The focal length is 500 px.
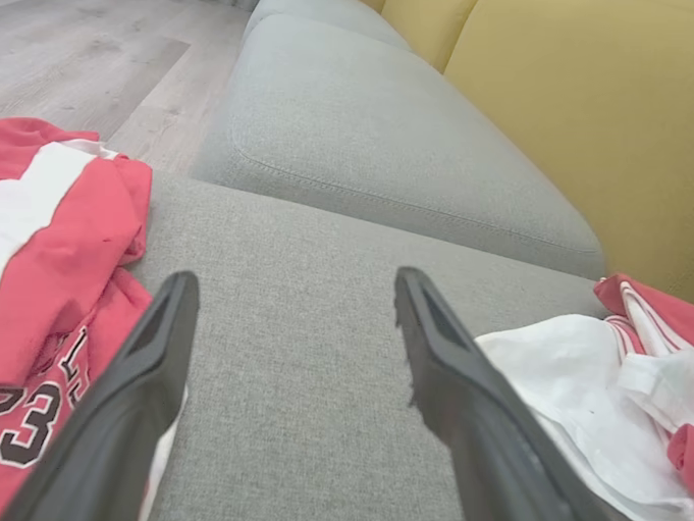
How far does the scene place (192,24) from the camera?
8.150 feet

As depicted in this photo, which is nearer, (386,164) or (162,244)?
(162,244)

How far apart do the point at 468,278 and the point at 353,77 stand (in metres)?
0.618

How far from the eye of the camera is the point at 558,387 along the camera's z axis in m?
0.305

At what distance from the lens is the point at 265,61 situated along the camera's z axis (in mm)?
885

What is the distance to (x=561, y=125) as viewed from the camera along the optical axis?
3.111ft

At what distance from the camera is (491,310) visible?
0.367 meters

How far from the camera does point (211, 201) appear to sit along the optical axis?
38.4 centimetres

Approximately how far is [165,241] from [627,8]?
0.939 meters

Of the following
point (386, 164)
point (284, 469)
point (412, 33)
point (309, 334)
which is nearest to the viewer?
point (284, 469)

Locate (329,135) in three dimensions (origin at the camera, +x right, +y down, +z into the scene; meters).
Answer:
(-0.023, -0.163, 0.644)

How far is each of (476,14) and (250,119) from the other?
1.076 meters

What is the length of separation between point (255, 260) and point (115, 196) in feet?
0.315

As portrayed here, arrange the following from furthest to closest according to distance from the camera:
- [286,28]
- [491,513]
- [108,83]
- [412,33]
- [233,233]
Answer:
[412,33] > [108,83] > [286,28] > [233,233] > [491,513]

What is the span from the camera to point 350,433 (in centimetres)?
23.3

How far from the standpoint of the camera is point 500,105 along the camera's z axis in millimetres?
1180

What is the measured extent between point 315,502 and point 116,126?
1.286 meters

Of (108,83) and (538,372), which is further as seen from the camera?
(108,83)

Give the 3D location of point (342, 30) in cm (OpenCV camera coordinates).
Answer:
(-1.1, -66.1, 141.2)

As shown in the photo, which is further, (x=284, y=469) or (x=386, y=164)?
(x=386, y=164)

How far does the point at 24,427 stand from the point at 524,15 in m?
1.306

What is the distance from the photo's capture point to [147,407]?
7.6 centimetres

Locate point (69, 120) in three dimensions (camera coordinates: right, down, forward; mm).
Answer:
(-703, -356, 1187)
